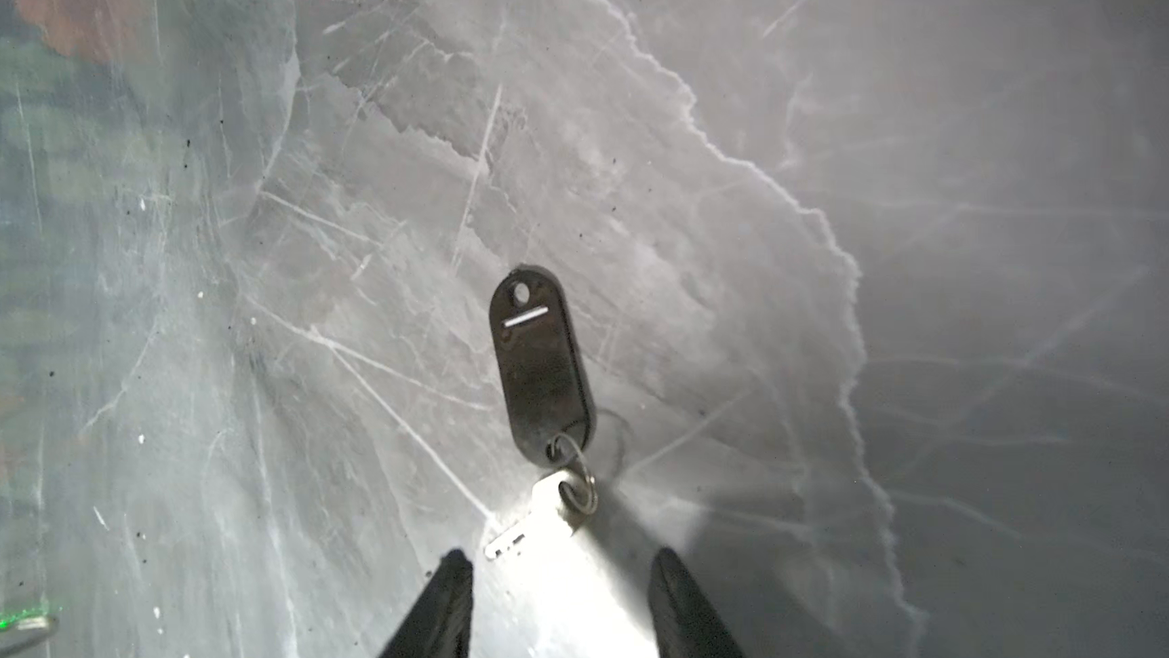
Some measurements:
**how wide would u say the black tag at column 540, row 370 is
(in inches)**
Something like 0.9 inches.

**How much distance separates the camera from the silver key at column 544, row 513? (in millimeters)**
Approximately 118 millimeters.

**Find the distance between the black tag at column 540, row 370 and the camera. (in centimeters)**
11.9 centimeters, roughly.

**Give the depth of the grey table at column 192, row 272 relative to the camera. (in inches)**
I'd estimate 7.8 inches.

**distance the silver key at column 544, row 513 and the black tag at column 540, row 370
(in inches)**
About 1.4 inches.

